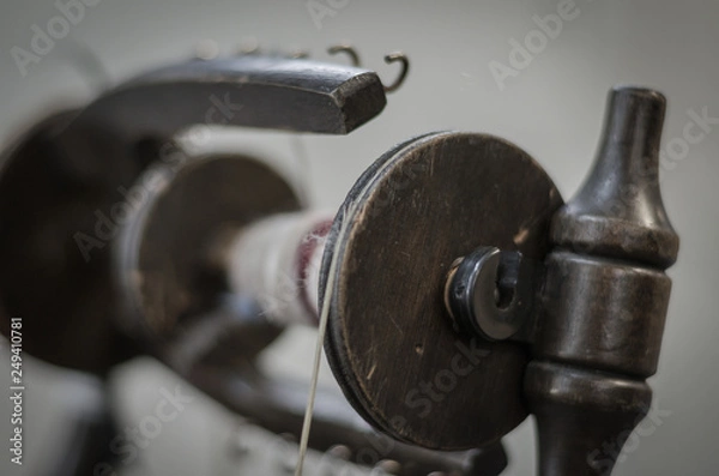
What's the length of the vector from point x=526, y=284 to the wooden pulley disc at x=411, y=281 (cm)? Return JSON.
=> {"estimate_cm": 3.7}
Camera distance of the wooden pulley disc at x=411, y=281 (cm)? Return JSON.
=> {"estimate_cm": 38.1}
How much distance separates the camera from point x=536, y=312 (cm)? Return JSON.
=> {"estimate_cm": 39.7}
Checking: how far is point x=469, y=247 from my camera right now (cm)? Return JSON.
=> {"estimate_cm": 39.1}
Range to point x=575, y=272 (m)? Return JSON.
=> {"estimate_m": 0.388}
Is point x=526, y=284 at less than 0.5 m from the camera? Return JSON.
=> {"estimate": true}
